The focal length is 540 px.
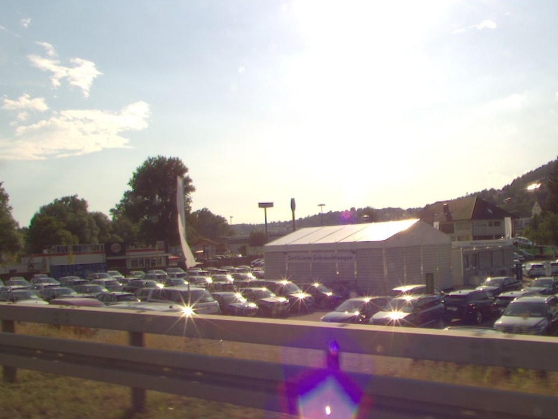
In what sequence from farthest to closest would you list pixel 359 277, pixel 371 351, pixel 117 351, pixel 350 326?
pixel 359 277 → pixel 350 326 → pixel 371 351 → pixel 117 351

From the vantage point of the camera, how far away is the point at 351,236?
41.3 metres

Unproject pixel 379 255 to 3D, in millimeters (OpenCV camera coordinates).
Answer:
(6928, 3015, 36792)

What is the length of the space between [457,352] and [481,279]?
36.0 metres

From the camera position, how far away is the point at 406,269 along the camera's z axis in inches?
1507

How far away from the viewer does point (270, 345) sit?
2232 centimetres

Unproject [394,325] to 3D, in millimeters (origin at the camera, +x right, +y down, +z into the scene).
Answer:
(4523, 4370, 20696)

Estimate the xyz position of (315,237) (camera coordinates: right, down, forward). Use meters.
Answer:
(3.06, 2.18, 44.55)

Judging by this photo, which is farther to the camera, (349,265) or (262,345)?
(349,265)

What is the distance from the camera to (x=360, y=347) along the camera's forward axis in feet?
67.4

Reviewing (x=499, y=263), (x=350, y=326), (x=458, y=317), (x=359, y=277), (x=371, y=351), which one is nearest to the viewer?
(x=371, y=351)

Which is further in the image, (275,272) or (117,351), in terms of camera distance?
(275,272)

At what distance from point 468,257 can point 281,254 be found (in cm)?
1745

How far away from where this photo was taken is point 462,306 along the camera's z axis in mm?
24342

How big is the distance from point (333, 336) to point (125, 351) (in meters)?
16.1

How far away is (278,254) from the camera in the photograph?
4344 cm

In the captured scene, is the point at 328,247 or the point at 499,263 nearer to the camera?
the point at 328,247

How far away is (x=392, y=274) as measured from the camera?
36946mm

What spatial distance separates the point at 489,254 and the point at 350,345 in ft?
112

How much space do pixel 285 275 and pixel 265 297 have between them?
1087 centimetres

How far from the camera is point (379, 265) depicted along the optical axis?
36763mm

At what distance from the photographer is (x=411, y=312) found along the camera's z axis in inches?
845

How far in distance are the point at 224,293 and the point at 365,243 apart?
10330 millimetres
